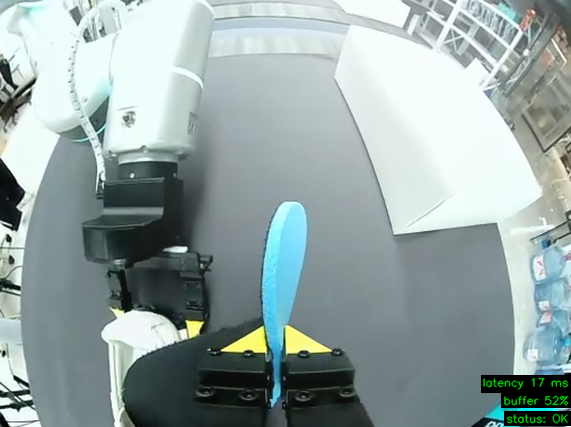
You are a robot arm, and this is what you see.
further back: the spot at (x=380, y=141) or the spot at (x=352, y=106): spot at (x=352, y=106)
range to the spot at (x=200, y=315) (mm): 213
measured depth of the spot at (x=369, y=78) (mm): 326
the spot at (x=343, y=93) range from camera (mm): 433
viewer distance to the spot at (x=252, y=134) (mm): 371
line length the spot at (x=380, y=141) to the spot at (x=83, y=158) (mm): 541
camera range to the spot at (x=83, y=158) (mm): 335
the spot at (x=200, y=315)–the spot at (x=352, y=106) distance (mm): 420
